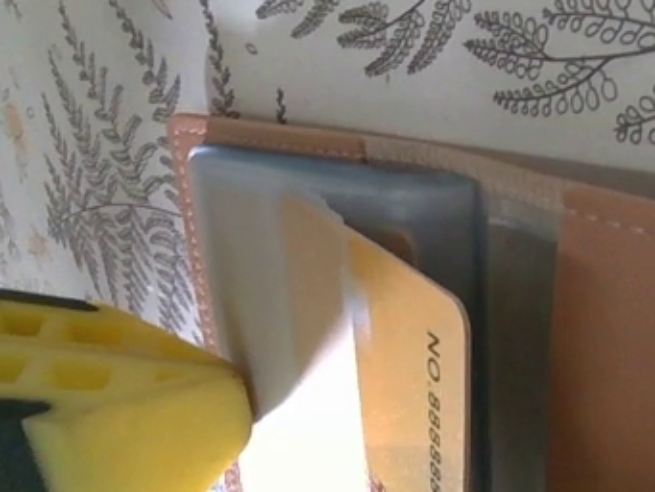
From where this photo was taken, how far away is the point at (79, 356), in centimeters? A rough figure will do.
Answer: ~14 cm
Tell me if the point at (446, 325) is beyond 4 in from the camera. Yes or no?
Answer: No
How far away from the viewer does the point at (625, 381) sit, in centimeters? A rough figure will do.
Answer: ~8 cm
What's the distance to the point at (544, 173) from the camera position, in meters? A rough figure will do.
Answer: ~0.09 m
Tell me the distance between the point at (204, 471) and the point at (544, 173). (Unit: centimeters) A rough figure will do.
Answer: ~8 cm
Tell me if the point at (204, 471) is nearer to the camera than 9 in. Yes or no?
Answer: Yes
